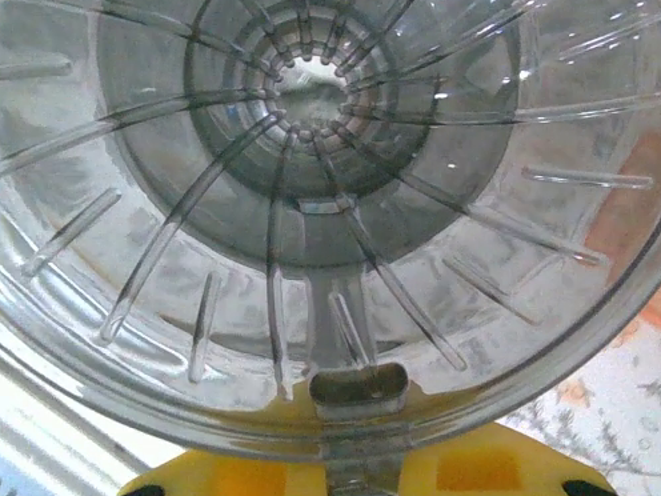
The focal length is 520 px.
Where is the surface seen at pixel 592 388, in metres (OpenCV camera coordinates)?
(0.146, 0.078, 0.286)

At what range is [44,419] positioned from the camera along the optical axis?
1.035 ft

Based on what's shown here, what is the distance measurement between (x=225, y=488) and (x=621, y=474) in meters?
0.298

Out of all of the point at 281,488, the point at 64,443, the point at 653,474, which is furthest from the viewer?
the point at 64,443

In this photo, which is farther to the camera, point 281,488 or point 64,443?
point 64,443

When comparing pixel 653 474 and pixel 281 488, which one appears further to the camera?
pixel 653 474

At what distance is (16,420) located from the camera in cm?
31.7

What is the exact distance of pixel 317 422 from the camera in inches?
3.05

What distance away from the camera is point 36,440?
31.7 cm

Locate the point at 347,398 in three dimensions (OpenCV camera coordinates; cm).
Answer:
(0.3, 2.3, 8.0)

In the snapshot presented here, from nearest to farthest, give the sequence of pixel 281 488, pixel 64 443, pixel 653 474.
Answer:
pixel 281 488
pixel 653 474
pixel 64 443

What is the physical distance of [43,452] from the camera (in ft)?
1.042

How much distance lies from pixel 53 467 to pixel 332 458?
1.026 ft

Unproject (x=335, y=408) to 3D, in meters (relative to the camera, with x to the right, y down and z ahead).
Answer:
(0.001, 0.024, 0.079)

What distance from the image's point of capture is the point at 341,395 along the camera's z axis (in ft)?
0.263

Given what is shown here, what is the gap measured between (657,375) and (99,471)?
325mm

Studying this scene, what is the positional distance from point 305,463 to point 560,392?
0.853 feet

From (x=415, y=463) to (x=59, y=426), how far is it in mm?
309

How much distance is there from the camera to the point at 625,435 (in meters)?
0.287

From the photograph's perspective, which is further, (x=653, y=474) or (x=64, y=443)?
(x=64, y=443)

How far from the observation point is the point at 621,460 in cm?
28.9

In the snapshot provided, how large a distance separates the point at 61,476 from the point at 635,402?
13.14 inches

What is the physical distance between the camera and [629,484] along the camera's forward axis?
0.950ft
